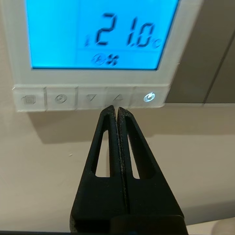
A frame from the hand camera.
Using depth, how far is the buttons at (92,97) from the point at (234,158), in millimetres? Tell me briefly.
Approximately 184 mm.
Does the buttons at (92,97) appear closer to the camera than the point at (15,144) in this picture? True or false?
true
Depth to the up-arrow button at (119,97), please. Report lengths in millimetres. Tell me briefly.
I'd say 119 mm.
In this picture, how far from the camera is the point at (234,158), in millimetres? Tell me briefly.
That's 229 mm.
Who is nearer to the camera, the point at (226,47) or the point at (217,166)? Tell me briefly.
The point at (226,47), by the look of it.
